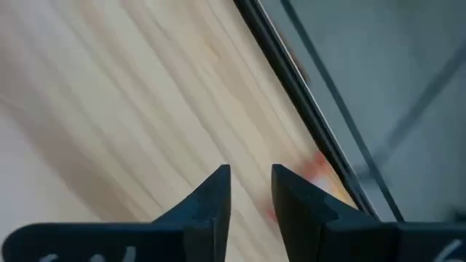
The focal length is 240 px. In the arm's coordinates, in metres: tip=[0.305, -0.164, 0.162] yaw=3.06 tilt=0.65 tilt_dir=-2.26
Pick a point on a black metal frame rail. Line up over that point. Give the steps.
Black metal frame rail: at (291, 94)
Spot straight below the gripper: (178, 171)
Gap right in the image ~ 0.160 m
Gap up in the image ~ 0.110 m
Image right, in the arm's axes = (cos(yaw), sin(yaw)) = (cos(3.06), sin(3.06)) = (-0.997, 0.082)
Image up, in the arm's axes = (-sin(yaw), cos(yaw)) = (-0.082, -0.997)
Move = gap right * image right + gap up * image up = 0.160 * (-0.997, 0.082) + 0.110 * (-0.082, -0.997) = (-0.169, -0.097) m
New position = tip + move = (0.305, -0.164) + (-0.169, -0.097) = (0.136, -0.261) m
Distance to move = sqrt((-0.169)**2 + (-0.097)**2) = 0.195 m
Already lined up (within 0.02 m)? 0.195 >= 0.02, so no
